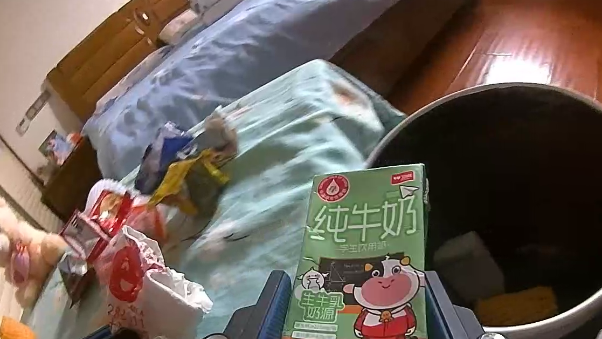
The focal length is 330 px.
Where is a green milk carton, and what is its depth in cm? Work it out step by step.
Location: (362, 276)
Edges: (294, 277), (425, 275)
Span in pixels = sqrt((425 - 294)^2 + (277 - 275)^2) = 131 px
Actual span ≈ 4.5 cm
Depth = focal length * actual span / span in pixels = 330 * 4.5 / 131 = 11.3 cm
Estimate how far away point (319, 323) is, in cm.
9.9
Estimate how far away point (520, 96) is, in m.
0.235
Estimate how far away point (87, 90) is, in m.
1.755
